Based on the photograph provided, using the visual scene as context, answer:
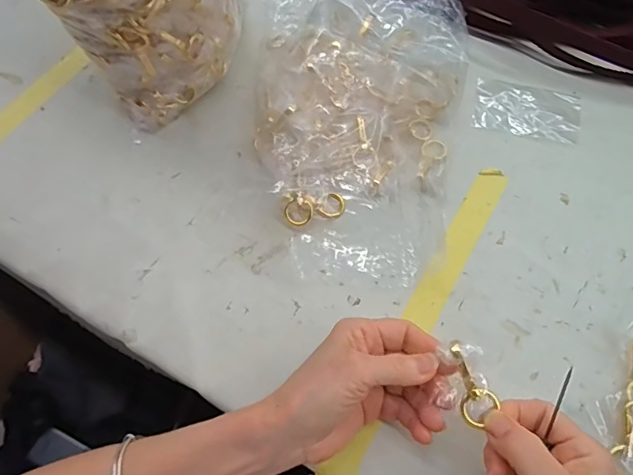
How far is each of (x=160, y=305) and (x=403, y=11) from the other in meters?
0.319

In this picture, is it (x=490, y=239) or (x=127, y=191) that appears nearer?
(x=490, y=239)

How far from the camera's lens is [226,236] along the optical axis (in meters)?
0.386

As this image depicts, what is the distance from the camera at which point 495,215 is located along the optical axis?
0.372 metres

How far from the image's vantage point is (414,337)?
297 mm

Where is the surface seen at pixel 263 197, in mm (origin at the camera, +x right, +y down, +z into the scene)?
(-42, -32, 391)

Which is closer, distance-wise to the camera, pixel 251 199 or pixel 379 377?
pixel 379 377

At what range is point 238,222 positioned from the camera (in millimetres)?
389

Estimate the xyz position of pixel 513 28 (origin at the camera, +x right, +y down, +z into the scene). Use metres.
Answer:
(0.185, -0.197, 0.437)

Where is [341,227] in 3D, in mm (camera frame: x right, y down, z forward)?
(20, -8, 379)

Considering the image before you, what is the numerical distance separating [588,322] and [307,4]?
1.148 feet

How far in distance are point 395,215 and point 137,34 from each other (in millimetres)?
231

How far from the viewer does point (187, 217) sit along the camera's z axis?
0.395 m

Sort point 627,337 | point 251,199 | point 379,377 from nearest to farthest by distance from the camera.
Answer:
point 379,377, point 627,337, point 251,199

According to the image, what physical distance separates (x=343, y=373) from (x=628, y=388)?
203 millimetres

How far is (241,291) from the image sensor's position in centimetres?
36.7

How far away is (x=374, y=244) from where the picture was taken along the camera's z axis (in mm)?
371

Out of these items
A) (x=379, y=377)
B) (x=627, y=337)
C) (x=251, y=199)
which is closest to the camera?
(x=379, y=377)

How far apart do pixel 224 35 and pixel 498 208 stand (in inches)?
10.55

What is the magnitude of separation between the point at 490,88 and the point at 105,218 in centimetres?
34.5

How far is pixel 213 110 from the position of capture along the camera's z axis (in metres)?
0.432

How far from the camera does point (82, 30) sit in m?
0.362
